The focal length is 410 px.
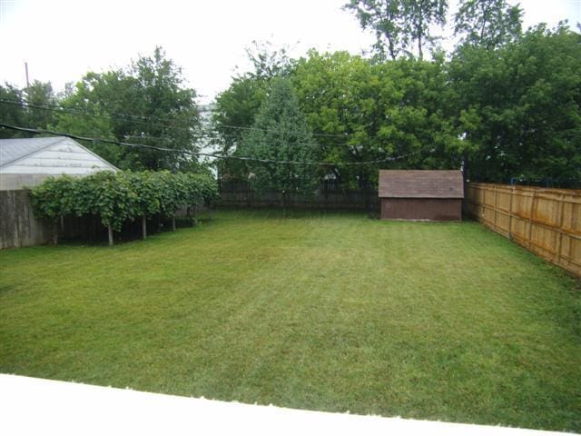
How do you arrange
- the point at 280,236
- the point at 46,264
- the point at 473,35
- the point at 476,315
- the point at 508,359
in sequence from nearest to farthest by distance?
the point at 508,359
the point at 476,315
the point at 46,264
the point at 280,236
the point at 473,35

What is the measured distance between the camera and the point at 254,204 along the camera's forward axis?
2817 cm

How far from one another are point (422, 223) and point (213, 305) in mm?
14595

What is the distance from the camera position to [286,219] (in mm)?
21250

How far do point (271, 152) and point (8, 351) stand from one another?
16.8 metres

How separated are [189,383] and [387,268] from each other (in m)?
6.40

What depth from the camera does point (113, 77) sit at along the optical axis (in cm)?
2611

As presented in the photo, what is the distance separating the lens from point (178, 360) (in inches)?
184

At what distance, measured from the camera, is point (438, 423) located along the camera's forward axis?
1.54 m

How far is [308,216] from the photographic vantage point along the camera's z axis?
2270 centimetres

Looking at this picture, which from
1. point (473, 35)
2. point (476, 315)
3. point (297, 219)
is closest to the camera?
point (476, 315)

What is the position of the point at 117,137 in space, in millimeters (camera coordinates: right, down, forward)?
(-10736, -4987, 25500)

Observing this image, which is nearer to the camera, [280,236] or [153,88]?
[280,236]

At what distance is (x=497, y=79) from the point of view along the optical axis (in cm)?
2094

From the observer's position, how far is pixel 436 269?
31.0 feet

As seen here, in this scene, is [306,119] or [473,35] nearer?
[306,119]

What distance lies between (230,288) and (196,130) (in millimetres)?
18862

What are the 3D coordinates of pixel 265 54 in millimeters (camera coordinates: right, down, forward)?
(-1723, -11244, 28344)

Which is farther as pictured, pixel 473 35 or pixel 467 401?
pixel 473 35

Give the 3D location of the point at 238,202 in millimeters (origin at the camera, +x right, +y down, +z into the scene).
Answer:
(-3624, -1103, 28516)

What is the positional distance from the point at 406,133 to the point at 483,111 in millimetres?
3998

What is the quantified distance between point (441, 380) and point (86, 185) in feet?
37.4

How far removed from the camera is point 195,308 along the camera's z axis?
664 cm
